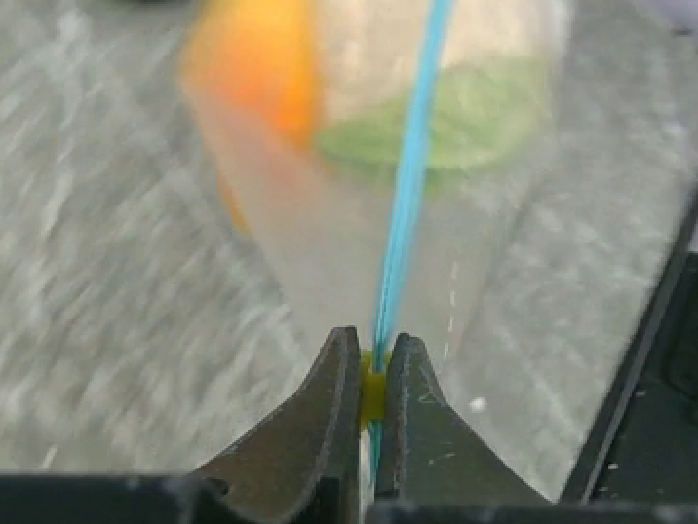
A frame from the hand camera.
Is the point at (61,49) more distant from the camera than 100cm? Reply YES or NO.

NO

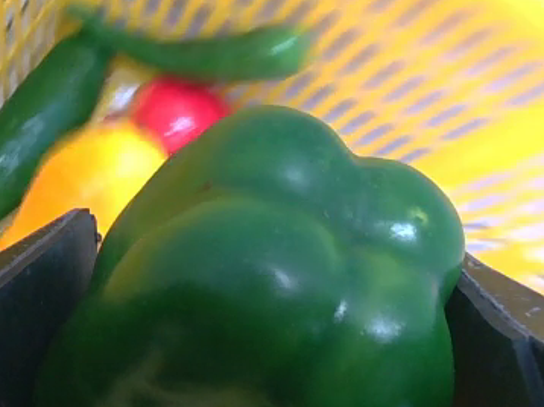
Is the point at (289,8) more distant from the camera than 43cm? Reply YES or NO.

NO

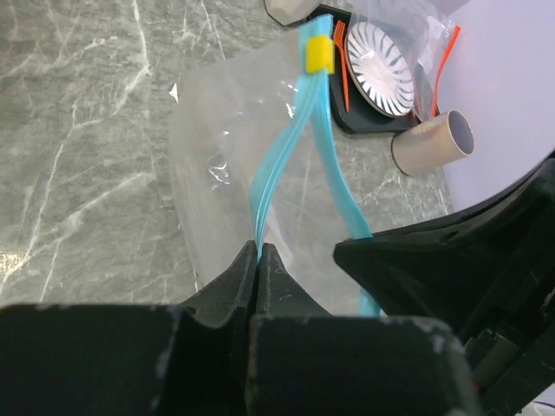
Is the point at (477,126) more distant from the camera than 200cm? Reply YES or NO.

NO

